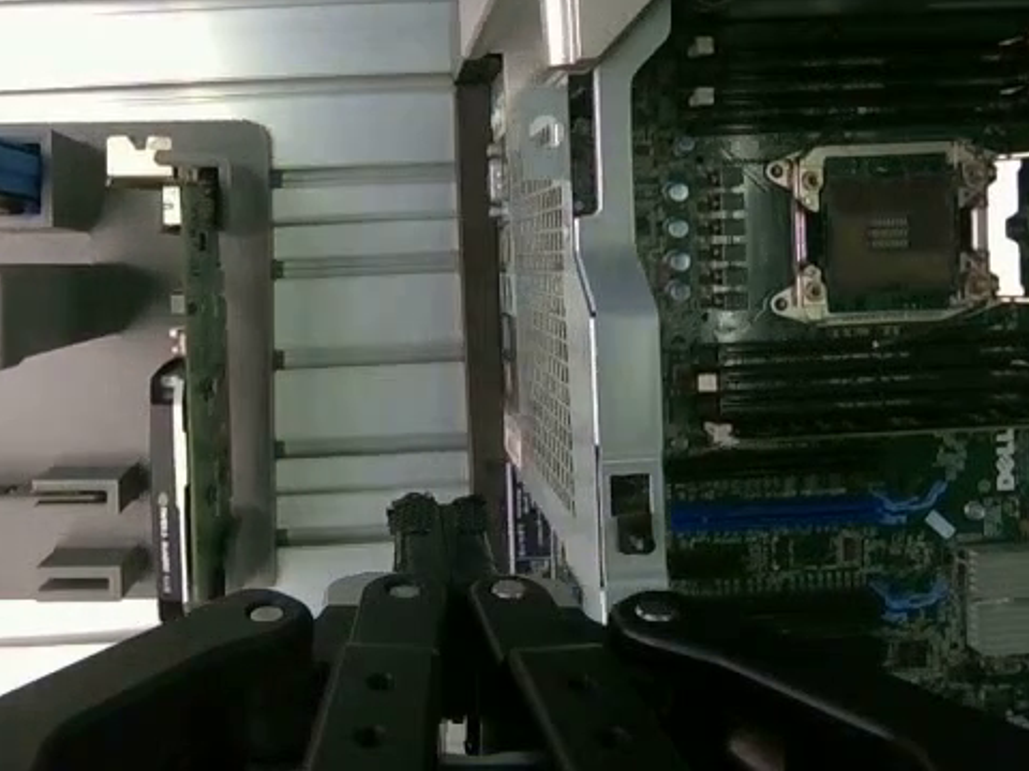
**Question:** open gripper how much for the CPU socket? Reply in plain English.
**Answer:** 8.2 cm

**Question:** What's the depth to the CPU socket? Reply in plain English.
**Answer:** The depth is 35.6 cm.

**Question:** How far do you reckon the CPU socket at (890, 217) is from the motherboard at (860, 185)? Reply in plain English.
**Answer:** Somewhere around 1.9 cm.

